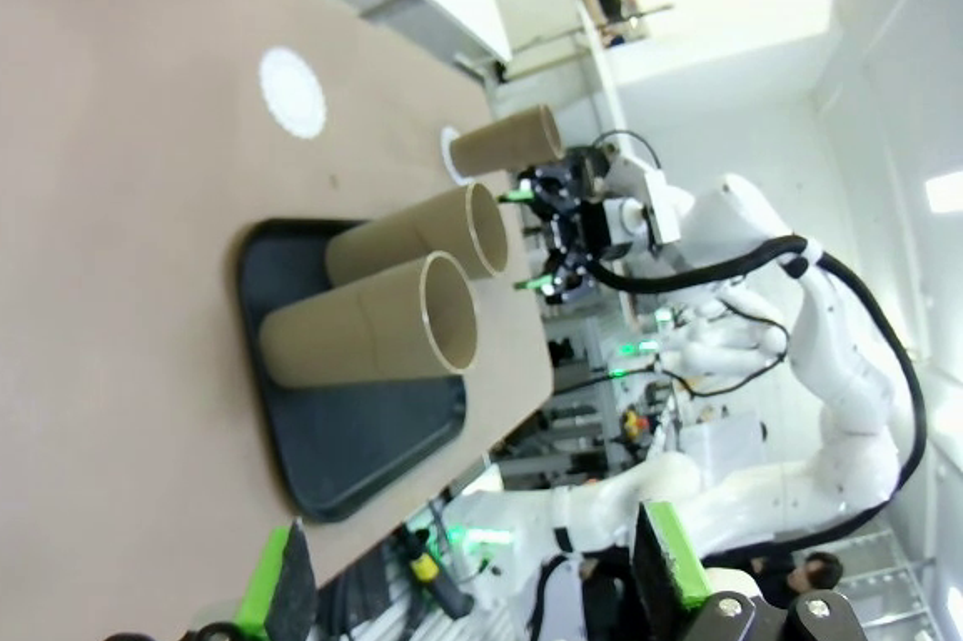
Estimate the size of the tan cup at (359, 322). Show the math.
True size ≈ 16.9 cm
Edge pixels: (259, 334), (474, 310)
Size in pixels = √((474 − 259)² + (334 − 310)²) = 216 px
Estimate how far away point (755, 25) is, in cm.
321.1
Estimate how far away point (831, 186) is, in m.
4.05
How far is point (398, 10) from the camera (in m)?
1.20
